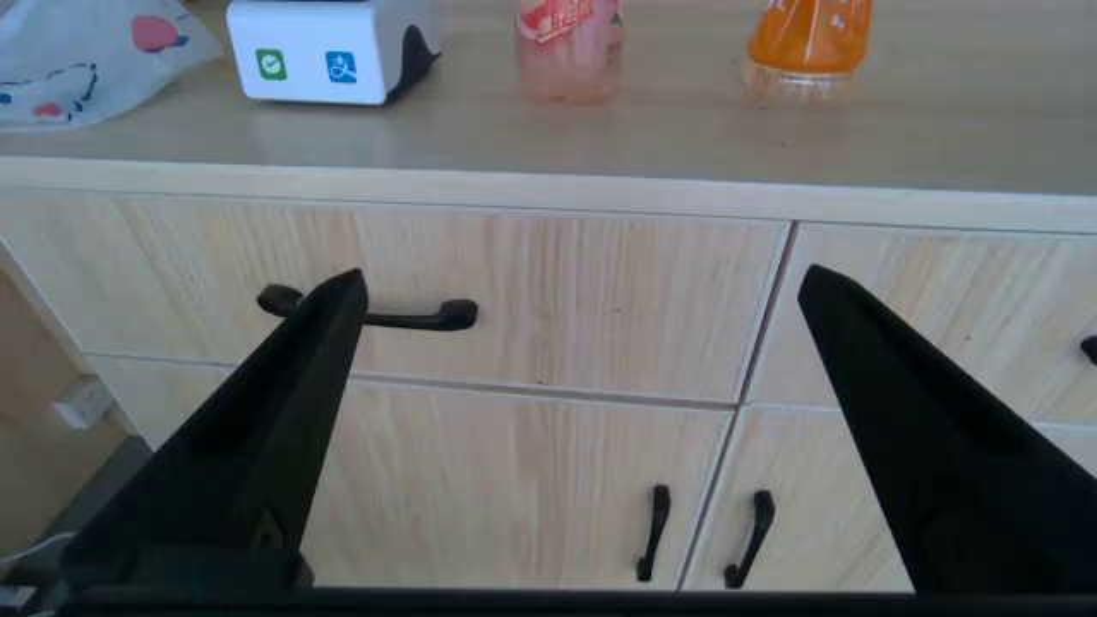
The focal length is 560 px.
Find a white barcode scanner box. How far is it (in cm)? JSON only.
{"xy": [326, 52], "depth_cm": 32.0}
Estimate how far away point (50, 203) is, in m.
0.305
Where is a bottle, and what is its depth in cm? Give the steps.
Location: (569, 31)
Edges: (516, 52), (621, 52)
Size in the image = 621 - 516 = 105 px
Actual size ≈ 6.2 cm
Distance = focal length * actual size / size in the image = 560 * 6.2 / 105 = 33.1 cm
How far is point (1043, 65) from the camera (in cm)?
40.6
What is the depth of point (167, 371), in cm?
40.1
